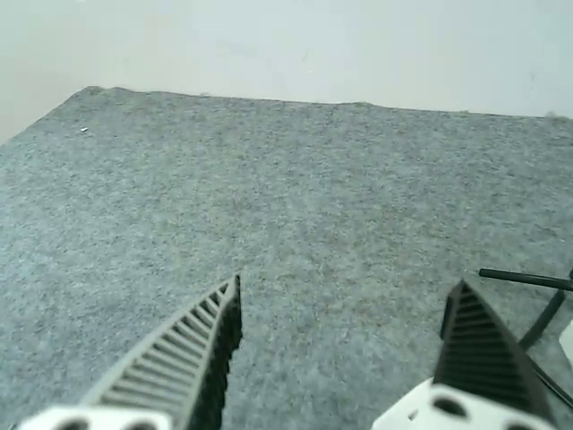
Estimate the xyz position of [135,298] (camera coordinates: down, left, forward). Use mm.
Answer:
(55, 99, 268)

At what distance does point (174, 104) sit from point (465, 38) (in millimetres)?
320

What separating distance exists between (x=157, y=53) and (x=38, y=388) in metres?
0.383

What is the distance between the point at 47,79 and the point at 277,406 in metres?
0.544

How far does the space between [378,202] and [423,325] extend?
0.113 metres

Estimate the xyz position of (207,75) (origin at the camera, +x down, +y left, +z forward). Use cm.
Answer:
(-16.5, 9.1, 47.8)

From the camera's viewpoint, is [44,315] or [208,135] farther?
[208,135]

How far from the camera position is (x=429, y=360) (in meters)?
0.221

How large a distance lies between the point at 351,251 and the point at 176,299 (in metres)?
0.123

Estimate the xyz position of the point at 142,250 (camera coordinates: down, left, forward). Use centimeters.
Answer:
(2.6, 10.6, 30.2)

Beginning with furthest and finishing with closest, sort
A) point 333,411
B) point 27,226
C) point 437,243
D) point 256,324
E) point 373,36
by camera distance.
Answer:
point 373,36 → point 27,226 → point 437,243 → point 256,324 → point 333,411

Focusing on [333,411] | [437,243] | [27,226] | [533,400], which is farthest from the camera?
[27,226]

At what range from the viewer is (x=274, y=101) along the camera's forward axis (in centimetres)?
47.1

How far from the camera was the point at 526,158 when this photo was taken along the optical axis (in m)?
0.351

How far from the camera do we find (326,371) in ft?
0.722

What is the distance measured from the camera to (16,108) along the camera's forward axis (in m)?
0.602

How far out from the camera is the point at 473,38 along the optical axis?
0.376m

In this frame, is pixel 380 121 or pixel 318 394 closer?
pixel 318 394

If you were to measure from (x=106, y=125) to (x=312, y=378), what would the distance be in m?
0.374

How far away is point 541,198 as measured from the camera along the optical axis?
31.2 cm

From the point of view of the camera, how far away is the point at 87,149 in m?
0.421

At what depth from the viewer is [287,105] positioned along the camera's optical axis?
461mm
